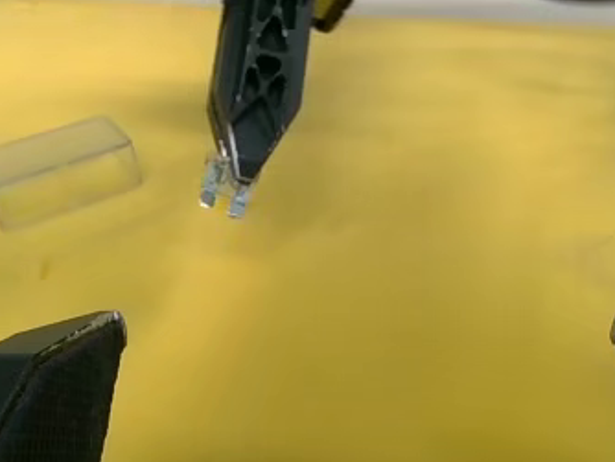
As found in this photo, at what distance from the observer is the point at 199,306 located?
0.259 metres

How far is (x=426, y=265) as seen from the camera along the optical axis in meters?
0.273

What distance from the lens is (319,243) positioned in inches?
11.29

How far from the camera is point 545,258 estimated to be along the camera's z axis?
0.275 meters

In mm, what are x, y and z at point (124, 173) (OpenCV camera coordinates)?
(-86, -27, 336)

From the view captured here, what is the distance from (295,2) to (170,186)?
4.50 inches

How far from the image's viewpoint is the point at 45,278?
0.279 meters

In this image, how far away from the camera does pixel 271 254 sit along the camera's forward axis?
11.12 inches

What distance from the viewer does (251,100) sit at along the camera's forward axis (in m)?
0.240

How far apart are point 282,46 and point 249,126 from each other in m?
0.030

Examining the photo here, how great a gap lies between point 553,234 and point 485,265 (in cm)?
3.5

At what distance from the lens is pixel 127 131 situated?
0.372 m

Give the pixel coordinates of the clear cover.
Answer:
(59,170)

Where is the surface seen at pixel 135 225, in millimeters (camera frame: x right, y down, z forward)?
(-74, -3, 306)

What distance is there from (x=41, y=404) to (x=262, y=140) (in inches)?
6.85

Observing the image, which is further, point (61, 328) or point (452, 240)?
point (452, 240)

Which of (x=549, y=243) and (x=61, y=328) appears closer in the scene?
(x=61, y=328)
